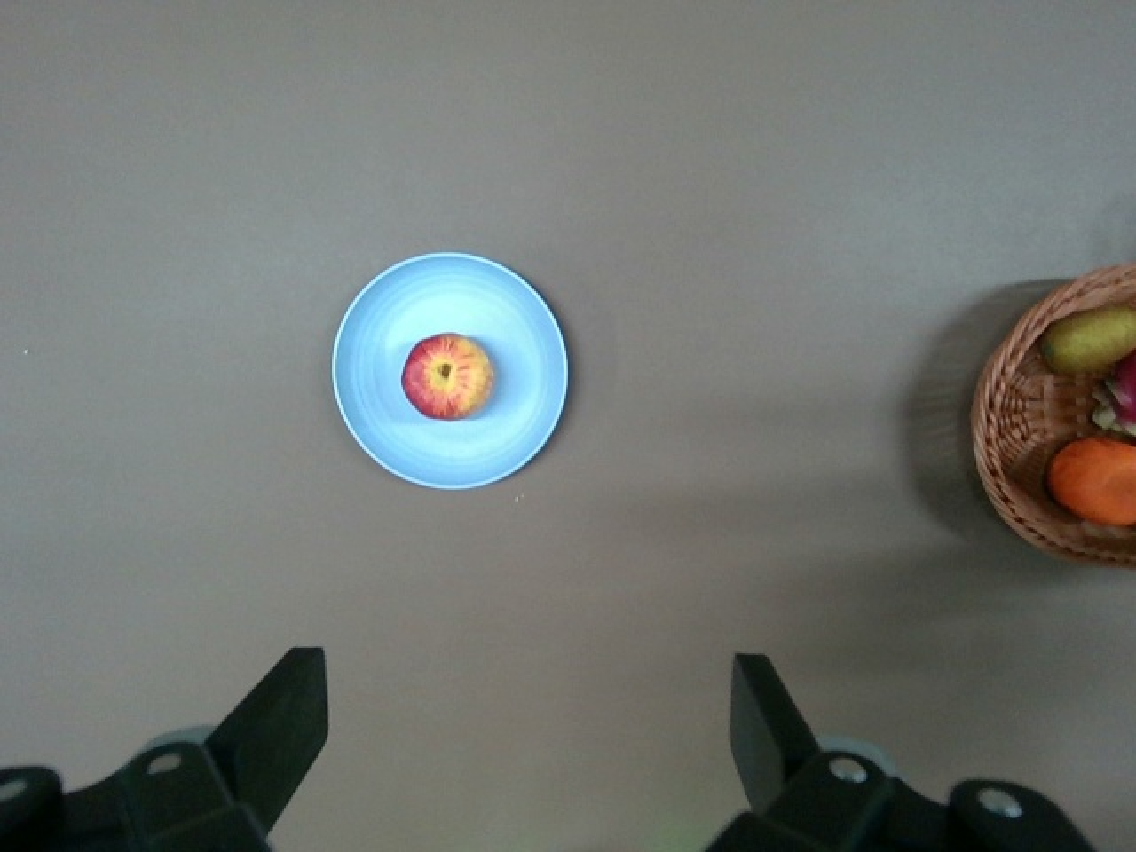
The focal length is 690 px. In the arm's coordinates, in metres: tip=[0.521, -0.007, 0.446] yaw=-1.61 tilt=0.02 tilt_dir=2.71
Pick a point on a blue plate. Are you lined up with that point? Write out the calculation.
Blue plate: at (524, 418)
Where the gripper would land: (566, 449)
Error right in the image ≈ -0.035 m
Error up in the image ≈ 0.031 m
Image right, in the arm's axes = (cos(yaw), sin(yaw)) = (cos(-1.61), sin(-1.61)) = (-0.039, -0.999)
Image up, in the arm's axes = (-sin(yaw), cos(yaw)) = (0.999, -0.039)
Move = error right × image right + error up × image up = -0.035 × (-0.039, -0.999) + 0.031 × (0.999, -0.039) = (0.032, 0.034) m
New position = tip + move = (0.521, -0.007) + (0.032, 0.034) = (0.553, 0.027) m
Length of the move = √(0.032² + 0.034²) = 0.047 m
Lined up (within 0.02 m)? 0.047 ≥ 0.02, so no
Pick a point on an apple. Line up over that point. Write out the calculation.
Apple: at (448, 377)
Where the gripper would land: (566, 449)
Error right in the image ≈ -0.091 m
Error up in the image ≈ 0.067 m
Image right, in the arm's axes = (cos(yaw), sin(yaw)) = (cos(-1.61), sin(-1.61)) = (-0.039, -0.999)
Image up, in the arm's axes = (-sin(yaw), cos(yaw)) = (0.999, -0.039)
Move = error right × image right + error up × image up = -0.091 × (-0.039, -0.999) + 0.067 × (0.999, -0.039) = (0.070, 0.088) m
New position = tip + move = (0.521, -0.007) + (0.070, 0.088) = (0.591, 0.081) m
Length of the move = √(0.070² + 0.088²) = 0.112 m
Lined up to begin with (within 0.02 m)? 0.112 ≥ 0.02, so no
